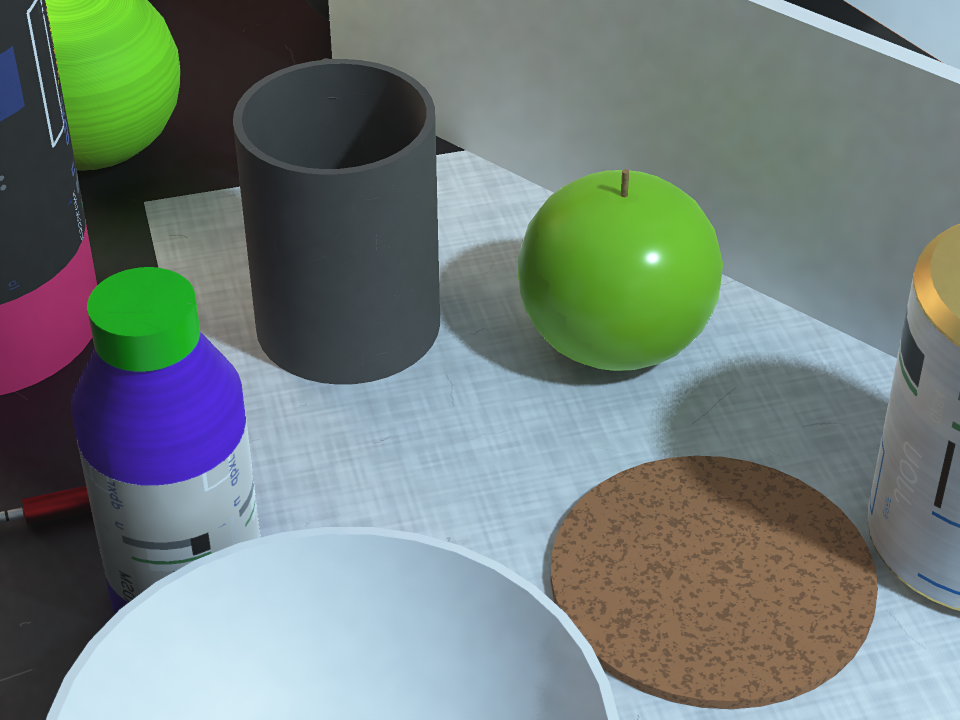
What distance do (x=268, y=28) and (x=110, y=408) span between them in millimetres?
363

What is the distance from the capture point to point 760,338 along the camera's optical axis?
690mm

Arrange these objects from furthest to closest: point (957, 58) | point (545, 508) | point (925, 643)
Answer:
point (957, 58), point (545, 508), point (925, 643)

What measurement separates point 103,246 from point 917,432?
1.096ft

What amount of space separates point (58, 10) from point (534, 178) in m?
0.198

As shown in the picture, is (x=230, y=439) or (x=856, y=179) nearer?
(x=230, y=439)

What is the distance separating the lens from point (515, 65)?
2.400ft

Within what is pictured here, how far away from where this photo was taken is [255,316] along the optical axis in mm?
682

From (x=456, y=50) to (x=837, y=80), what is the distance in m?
0.178

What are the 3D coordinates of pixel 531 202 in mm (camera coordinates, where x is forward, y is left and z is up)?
(752, -21, 63)

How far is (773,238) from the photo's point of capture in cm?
69.0

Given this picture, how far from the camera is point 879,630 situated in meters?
0.587

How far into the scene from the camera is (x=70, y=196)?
65.3 centimetres

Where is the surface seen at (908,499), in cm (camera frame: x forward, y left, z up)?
(57.6, -13.2, -4.3)

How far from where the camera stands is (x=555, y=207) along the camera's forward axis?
2.132ft

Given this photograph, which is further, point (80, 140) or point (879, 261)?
point (80, 140)

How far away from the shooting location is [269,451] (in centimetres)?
64.7
